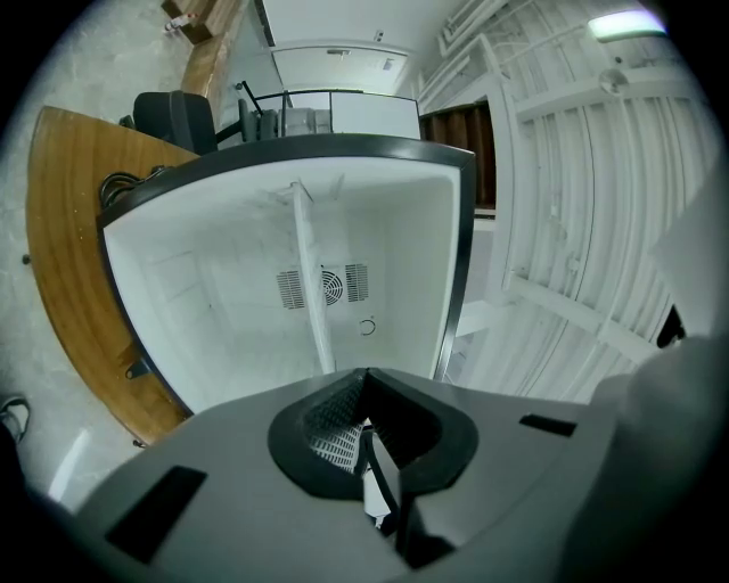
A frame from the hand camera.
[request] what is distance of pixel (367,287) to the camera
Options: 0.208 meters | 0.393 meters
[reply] 0.393 meters
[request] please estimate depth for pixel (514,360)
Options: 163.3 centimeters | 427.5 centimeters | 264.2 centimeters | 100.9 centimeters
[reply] 163.3 centimeters
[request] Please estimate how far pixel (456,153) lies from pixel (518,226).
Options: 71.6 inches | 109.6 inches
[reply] 71.6 inches
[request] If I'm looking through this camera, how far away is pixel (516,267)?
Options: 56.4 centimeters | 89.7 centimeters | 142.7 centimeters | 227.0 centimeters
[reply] 142.7 centimeters
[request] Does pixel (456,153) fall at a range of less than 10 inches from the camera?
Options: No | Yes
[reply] Yes
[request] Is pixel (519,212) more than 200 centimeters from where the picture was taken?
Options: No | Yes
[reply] No
